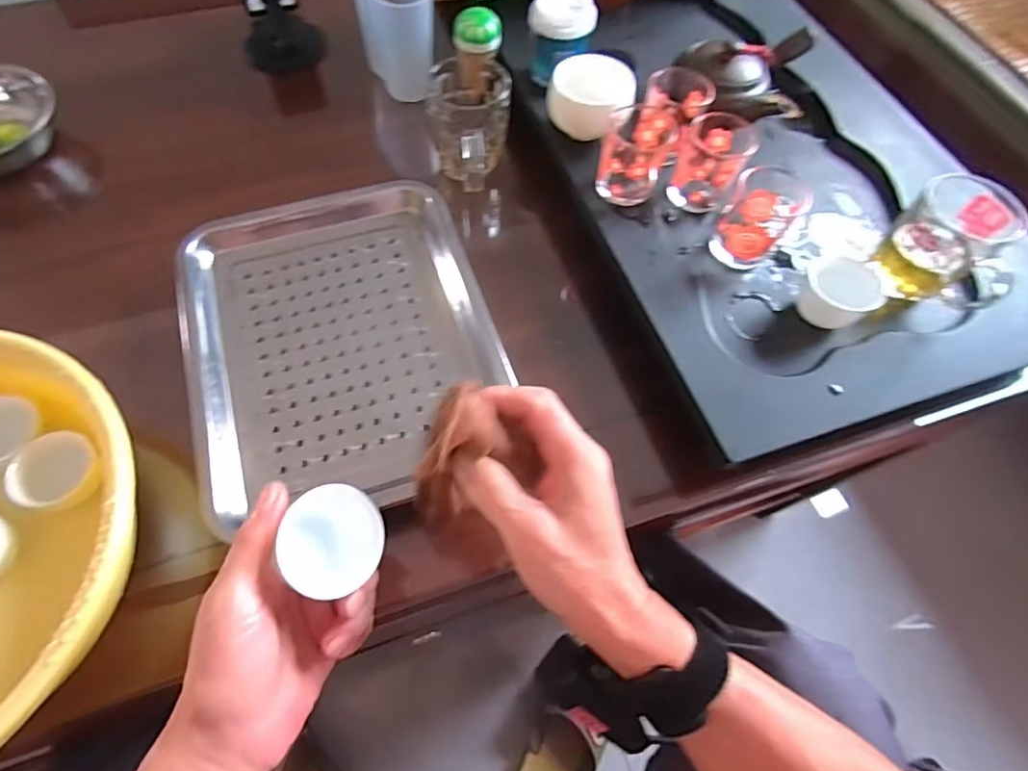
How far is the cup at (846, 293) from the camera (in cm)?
44.1
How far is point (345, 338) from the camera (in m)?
0.448
